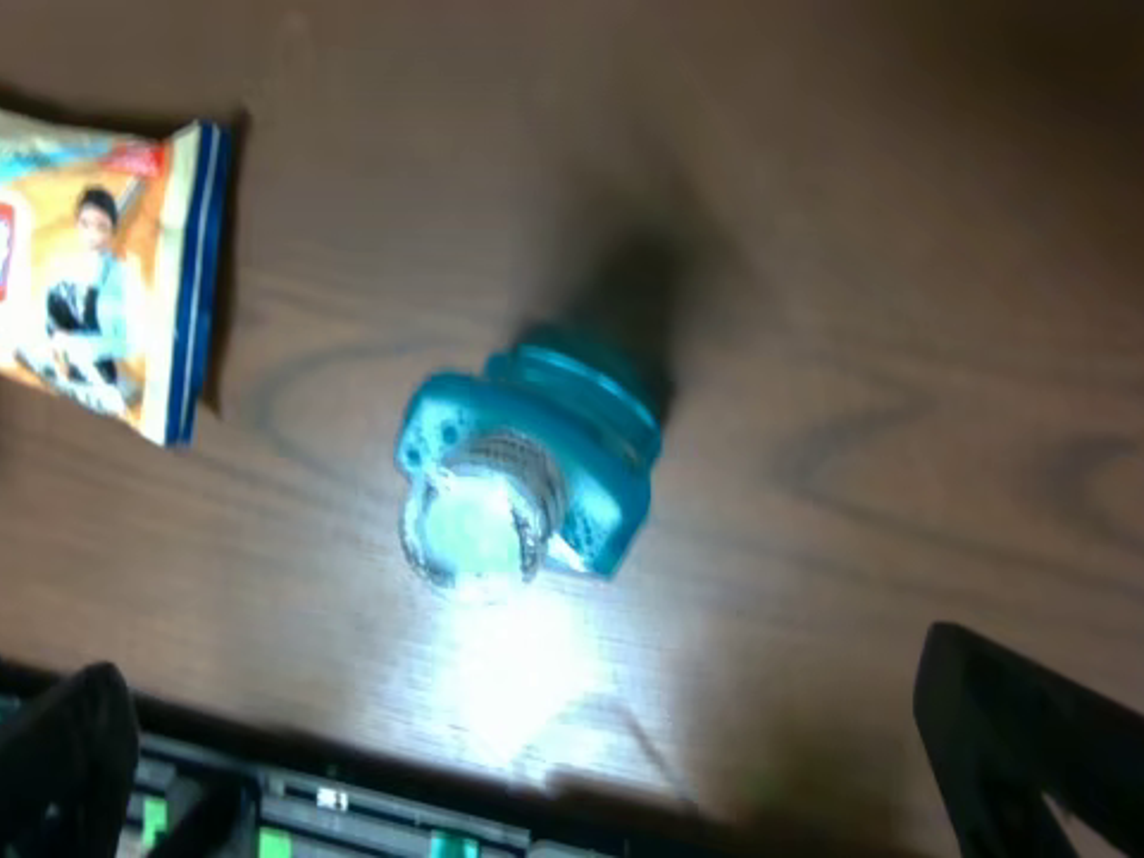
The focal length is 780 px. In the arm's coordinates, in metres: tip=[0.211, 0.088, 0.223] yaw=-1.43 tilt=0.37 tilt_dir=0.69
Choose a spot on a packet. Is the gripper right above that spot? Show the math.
Packet: pixel (1, 234)
Going straight down, the gripper lands at: (583, 520)
Error right in the picture ≈ -0.249 m
Error up in the picture ≈ 0.086 m
Picture right, in the arm's axes = (cos(yaw), sin(yaw)) = (cos(-1.43), sin(-1.43)) = (0.140, -0.990)
Picture up, in the arm's axes = (-sin(yaw), cos(yaw)) = (0.990, 0.140)
Move = error right × picture right + error up × picture up = -0.249 × (0.140, -0.990) + 0.086 × (0.990, 0.140) = (0.050, 0.259) m
New position = tip + move = (0.211, 0.088) + (0.050, 0.259) = (0.261, 0.347) m
Length of the move = √(0.050² + 0.259²) = 0.264 m
Lined up (within 0.02 m)? 0.264 ≥ 0.02, so no
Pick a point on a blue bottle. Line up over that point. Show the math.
Blue bottle: pixel (532, 437)
Going straight down, the gripper lands at: (583, 520)
Error right in the picture ≈ -0.011 m
Error up in the picture ≈ 0.021 m
Picture right, in the arm's axes = (cos(yaw), sin(yaw)) = (cos(-1.43), sin(-1.43)) = (0.140, -0.990)
Picture up, in the arm's axes = (-sin(yaw), cos(yaw)) = (0.990, 0.140)
Move = error right × picture right + error up × picture up = -0.011 × (0.140, -0.990) + 0.021 × (0.990, 0.140) = (0.019, 0.014) m
New position = tip + move = (0.211, 0.088) + (0.019, 0.014) = (0.230, 0.102) m
Length of the move = √(0.019² + 0.014²) = 0.024 m
Lined up before the move (within 0.02 m)? 0.024 ≥ 0.02, so no
